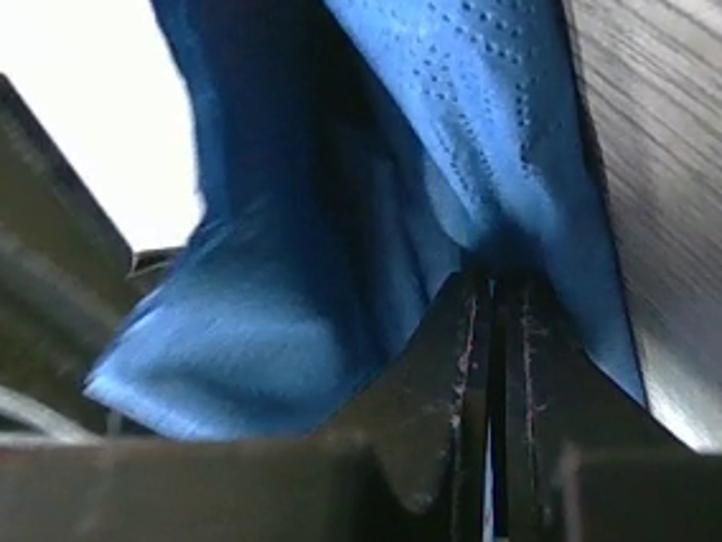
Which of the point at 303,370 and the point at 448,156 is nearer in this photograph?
the point at 448,156

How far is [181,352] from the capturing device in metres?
0.134

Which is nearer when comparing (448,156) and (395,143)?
(448,156)

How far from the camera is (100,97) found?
79.8cm

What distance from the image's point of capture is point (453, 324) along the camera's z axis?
11.9cm

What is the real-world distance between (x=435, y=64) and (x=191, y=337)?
0.050 metres

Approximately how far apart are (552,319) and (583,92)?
3.1 centimetres

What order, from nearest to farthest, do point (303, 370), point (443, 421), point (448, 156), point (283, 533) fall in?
1. point (283, 533)
2. point (443, 421)
3. point (448, 156)
4. point (303, 370)

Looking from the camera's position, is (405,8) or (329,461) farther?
(405,8)

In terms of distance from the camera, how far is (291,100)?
0.136 metres

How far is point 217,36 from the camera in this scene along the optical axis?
127mm

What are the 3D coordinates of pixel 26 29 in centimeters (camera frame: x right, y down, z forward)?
(-23.6, -17.4, 74.4)

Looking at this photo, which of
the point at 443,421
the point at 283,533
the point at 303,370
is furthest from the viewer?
the point at 303,370

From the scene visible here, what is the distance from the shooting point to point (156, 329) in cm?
13.3

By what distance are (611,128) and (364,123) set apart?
49 millimetres

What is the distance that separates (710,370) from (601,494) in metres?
0.087

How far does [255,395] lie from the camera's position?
13.7cm

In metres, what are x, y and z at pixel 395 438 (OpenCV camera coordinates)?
(0.003, 0.014, 0.086)

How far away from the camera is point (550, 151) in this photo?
4.22 inches

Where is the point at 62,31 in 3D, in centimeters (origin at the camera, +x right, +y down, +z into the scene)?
(-21.5, -17.6, 75.5)

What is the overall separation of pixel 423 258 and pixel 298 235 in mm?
19

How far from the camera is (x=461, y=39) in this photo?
10.0 centimetres
